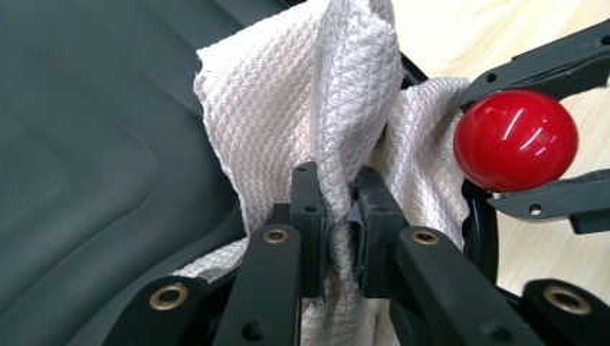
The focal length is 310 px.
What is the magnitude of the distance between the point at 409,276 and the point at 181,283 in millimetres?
46

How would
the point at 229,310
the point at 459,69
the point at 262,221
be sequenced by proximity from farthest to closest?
1. the point at 459,69
2. the point at 262,221
3. the point at 229,310

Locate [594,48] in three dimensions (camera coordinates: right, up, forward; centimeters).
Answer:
(8.1, 3.5, 8.7)

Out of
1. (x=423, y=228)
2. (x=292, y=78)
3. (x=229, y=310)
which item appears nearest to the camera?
(x=229, y=310)

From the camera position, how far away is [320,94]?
0.093m

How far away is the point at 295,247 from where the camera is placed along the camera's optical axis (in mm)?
68

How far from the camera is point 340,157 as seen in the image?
9.2 centimetres

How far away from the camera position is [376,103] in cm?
8.7

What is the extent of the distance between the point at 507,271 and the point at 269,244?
0.205m

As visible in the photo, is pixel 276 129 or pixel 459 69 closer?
pixel 276 129

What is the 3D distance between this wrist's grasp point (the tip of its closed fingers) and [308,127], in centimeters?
2.8

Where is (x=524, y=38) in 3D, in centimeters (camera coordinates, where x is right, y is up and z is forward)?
(20.1, 12.3, 28.3)

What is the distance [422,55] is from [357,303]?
0.262 meters

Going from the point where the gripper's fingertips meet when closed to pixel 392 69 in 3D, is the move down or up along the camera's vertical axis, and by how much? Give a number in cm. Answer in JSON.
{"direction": "up", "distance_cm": 3.5}

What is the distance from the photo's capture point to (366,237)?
0.082 metres

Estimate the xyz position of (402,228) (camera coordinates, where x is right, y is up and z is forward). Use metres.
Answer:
(0.024, -0.014, 0.078)

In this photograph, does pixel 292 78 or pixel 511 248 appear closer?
pixel 292 78

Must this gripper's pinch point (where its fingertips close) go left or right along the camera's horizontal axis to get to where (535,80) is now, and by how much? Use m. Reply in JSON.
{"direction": "right", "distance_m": 0.059}

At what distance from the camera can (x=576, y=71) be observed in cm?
8.9

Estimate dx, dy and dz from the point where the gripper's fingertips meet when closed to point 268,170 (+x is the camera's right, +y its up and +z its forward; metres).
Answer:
(-0.024, 0.008, 0.014)

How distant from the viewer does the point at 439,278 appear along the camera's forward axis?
0.190 feet

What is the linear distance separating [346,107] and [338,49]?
0.051ft

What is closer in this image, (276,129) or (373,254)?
(373,254)

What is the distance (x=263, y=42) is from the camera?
100 millimetres

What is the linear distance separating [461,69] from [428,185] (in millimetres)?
203

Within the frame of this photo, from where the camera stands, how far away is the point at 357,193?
0.314 ft

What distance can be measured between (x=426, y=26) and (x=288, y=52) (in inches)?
9.95
